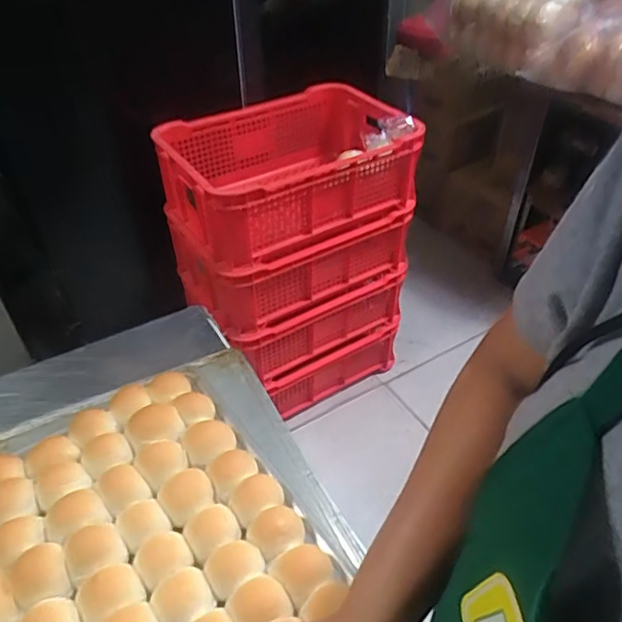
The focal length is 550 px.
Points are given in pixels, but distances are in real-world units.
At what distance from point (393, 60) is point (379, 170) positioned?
0.82 m

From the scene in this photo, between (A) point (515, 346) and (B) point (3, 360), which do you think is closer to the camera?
(A) point (515, 346)

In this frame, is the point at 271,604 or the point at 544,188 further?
the point at 544,188

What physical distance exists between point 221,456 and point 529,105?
1.79m

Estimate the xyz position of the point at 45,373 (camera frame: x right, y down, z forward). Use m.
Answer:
(-0.318, 0.074, 0.664)

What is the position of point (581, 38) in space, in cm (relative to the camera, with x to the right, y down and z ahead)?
(57.2, -57.8, 117.2)

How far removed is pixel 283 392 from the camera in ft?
4.45

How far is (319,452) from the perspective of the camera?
1.41 metres

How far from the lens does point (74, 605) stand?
45.0 centimetres

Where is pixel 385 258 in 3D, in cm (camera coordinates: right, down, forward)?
(17.5, -12.5, 130.5)

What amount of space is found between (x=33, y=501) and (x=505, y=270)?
1.47 metres

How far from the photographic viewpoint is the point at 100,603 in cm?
44.1

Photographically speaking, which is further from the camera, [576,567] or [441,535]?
[441,535]

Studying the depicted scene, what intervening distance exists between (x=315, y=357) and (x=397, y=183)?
1.513 ft

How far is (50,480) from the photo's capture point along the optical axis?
52.3cm

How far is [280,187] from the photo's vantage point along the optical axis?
3.381 feet

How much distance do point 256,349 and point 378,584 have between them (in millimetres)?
900

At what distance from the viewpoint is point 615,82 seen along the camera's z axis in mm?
1117

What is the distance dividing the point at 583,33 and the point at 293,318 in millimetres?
866

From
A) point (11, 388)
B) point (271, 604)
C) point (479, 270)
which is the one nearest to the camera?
point (271, 604)

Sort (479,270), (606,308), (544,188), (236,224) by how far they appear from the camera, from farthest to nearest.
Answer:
(479,270)
(544,188)
(236,224)
(606,308)

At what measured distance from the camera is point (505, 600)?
25.4cm

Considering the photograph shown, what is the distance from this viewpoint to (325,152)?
1405 millimetres
